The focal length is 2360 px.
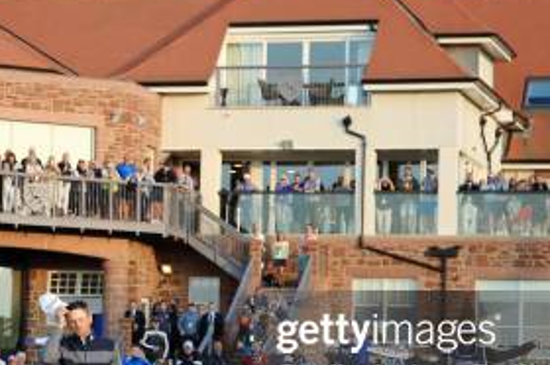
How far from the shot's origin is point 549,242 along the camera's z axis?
50571 mm

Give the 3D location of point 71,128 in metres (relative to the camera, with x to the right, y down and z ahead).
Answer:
(-4.57, -1.22, 52.91)

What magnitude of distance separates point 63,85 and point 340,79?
6.54 m

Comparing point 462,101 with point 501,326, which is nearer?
point 501,326

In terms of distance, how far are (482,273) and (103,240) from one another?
820cm

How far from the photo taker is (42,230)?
2001 inches

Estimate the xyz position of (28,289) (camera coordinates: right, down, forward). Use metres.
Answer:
(-5.61, 2.44, 53.49)

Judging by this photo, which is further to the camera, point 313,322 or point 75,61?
point 75,61

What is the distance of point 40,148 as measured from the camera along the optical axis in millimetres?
52682

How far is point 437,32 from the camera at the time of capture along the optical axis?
2256 inches

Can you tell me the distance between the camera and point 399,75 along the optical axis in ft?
176

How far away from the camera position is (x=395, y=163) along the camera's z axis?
54.9 metres

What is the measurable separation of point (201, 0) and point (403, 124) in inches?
334

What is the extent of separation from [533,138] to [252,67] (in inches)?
332

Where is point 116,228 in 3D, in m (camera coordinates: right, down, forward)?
(-3.39, 0.99, 50.47)

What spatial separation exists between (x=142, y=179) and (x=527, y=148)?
1233cm

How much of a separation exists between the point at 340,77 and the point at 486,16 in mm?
10515

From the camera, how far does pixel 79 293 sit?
5328 centimetres

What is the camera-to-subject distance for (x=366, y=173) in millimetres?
53452

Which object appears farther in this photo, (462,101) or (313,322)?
(462,101)

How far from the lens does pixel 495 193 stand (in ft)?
169
